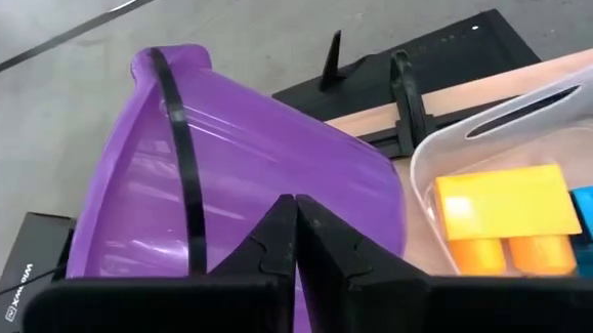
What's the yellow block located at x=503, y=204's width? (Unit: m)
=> 0.036 m.
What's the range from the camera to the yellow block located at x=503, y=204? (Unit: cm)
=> 18.2 cm.
